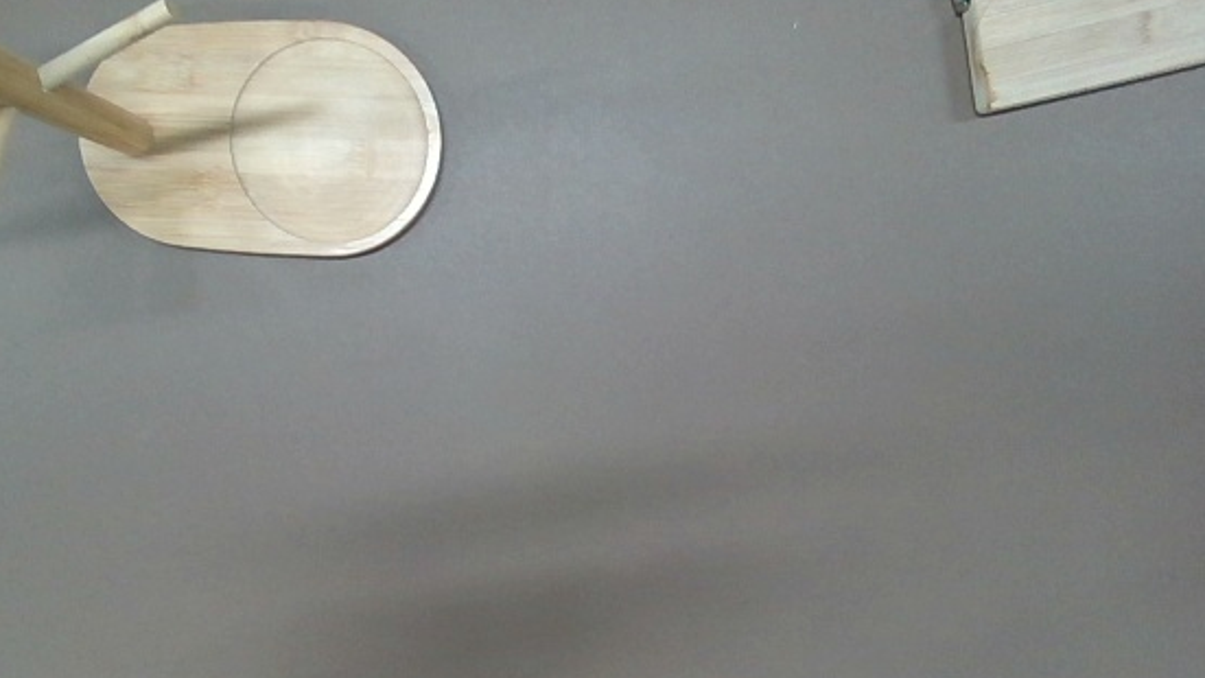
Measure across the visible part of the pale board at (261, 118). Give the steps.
Real size ≈ 13.4 cm
Endpoints: (261, 22), (261, 252)
Apparent size = 252 - 22 = 230 px
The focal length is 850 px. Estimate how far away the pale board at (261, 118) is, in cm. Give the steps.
Distance = focal length × real size / apparent size = 850 × 13.4 / 230 = 49.5 cm
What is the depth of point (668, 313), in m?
0.536
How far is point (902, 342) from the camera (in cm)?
54.0
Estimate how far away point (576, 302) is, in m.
0.535
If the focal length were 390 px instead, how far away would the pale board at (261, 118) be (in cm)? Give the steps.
Distance = focal length × real size / apparent size = 390 × 13.4 / 230 = 22.7 cm
